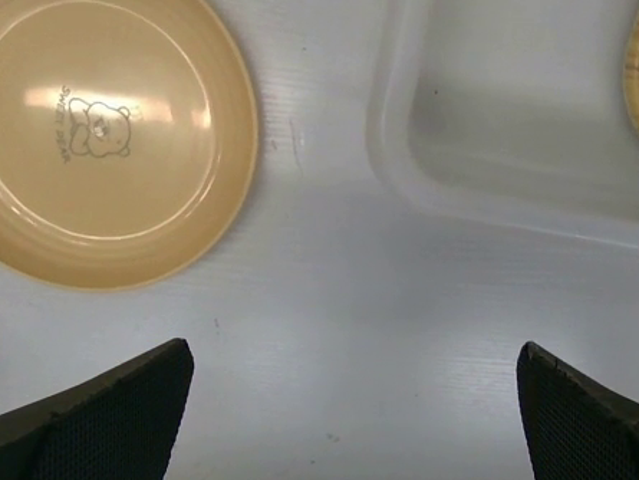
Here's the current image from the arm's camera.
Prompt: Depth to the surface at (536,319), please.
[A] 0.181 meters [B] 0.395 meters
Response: [B] 0.395 meters

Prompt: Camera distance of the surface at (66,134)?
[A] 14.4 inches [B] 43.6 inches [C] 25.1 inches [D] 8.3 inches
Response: [A] 14.4 inches

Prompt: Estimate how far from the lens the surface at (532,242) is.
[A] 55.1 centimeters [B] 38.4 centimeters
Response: [B] 38.4 centimeters

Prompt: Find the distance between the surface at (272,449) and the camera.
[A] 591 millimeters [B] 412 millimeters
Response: [B] 412 millimeters

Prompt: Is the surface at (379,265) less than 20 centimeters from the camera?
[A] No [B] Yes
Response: [A] No

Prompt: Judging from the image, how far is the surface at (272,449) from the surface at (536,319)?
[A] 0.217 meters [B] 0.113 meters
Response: [A] 0.217 meters

